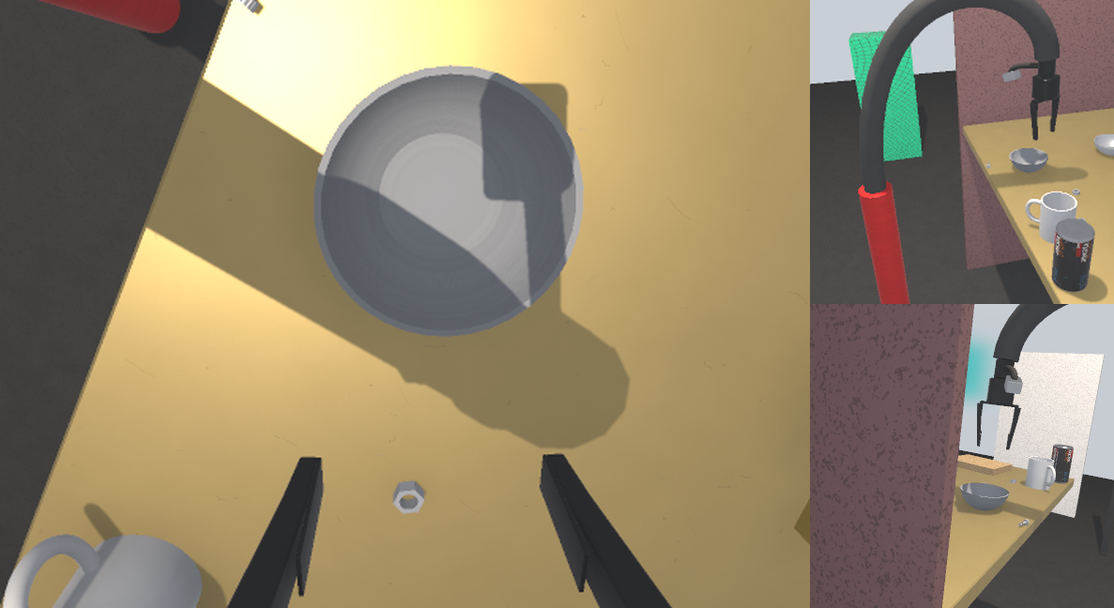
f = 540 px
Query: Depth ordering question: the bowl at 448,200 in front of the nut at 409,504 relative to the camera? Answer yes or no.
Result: Yes
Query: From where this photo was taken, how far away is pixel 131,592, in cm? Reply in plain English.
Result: Pixel 131,592 sits 29.3cm from the camera.
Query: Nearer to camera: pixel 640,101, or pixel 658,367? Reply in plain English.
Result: Of pixel 640,101 and pixel 658,367, nearest the camera position is pixel 640,101.
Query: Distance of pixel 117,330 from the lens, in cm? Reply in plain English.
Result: The z-distance from the camera to pixel 117,330 is 28.1cm.
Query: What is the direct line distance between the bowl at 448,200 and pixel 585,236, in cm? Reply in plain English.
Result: A straight line from the bowl at 448,200 to pixel 585,236 would be 7.3cm long.
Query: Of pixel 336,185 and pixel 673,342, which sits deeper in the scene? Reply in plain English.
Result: Measured from the camera, the farther of pixel 336,185 and pixel 673,342 is pixel 673,342.
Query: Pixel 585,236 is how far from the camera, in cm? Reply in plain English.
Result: Pixel 585,236 has a depth from the camera of 27.2cm.
